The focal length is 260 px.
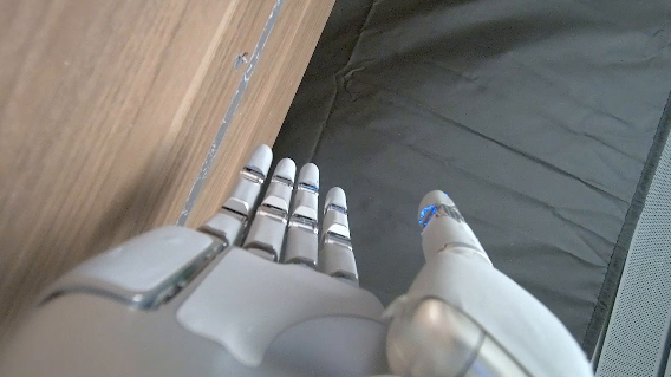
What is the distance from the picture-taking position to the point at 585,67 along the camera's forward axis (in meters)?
0.662

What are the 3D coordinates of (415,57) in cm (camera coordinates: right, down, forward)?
(18.3, -27.7, 62.6)

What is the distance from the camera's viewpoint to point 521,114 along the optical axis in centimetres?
63.2

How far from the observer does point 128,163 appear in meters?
0.156

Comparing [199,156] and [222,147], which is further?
[222,147]

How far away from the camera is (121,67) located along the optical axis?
0.128m

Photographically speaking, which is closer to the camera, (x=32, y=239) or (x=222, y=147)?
(x=32, y=239)

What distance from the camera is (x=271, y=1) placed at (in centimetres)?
27.1

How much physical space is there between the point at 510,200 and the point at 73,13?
0.717 meters

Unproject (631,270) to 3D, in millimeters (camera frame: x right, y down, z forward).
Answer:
(1068, 275, 966)

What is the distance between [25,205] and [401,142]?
0.563m

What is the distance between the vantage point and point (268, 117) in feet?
1.390

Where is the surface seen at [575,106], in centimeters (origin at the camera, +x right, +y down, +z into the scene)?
(57.0, -17.7, 65.1)

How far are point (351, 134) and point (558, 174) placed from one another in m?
0.494

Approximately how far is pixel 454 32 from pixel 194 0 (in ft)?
2.110

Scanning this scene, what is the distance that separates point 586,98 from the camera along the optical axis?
65.6 cm

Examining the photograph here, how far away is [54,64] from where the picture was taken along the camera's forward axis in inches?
3.92

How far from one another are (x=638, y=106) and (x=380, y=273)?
73.4 centimetres

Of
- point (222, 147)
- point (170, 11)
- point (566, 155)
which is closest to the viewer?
point (170, 11)

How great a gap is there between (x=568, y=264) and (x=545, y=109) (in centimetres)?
34.0

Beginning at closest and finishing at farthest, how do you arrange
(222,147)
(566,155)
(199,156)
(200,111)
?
(200,111), (199,156), (222,147), (566,155)

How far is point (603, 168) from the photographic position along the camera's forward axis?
0.648 metres

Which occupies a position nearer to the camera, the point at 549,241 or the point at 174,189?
the point at 174,189
